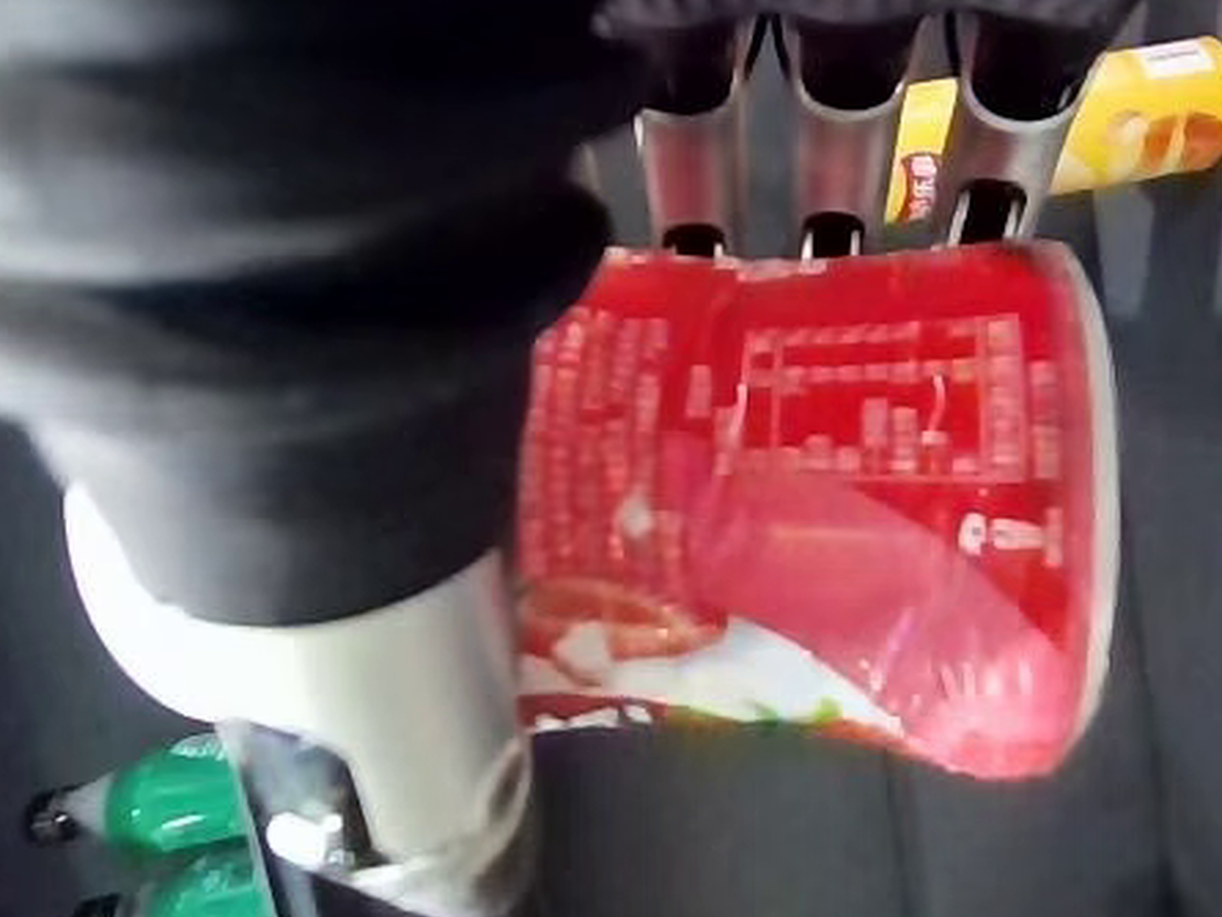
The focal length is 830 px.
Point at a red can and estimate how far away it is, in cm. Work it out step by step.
Location: (816, 484)
Endpoints: (818, 264), (818, 720)
Size in pixels = 720 − 264 = 456 px
Actual size ≈ 5.4 cm
Depth = focal length × actual size ÷ size in pixels = 830 × 5.4 ÷ 456 = 9.8 cm
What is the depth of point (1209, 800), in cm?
51.3
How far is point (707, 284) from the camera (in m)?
0.103
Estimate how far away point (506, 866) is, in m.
0.081
